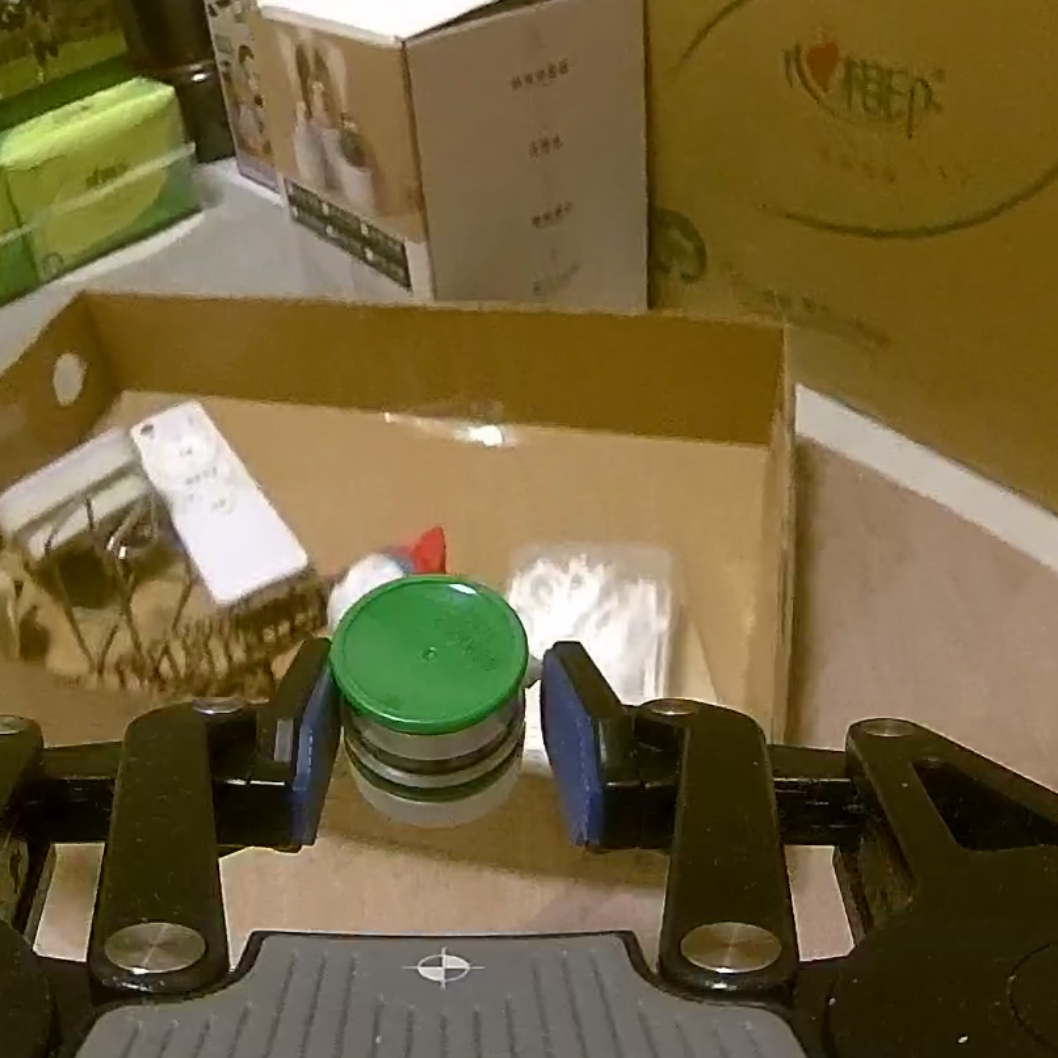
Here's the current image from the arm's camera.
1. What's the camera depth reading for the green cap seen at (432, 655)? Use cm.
Roughly 13.2 centimetres from the viewpoint.
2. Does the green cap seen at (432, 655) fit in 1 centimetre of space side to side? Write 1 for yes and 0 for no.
0
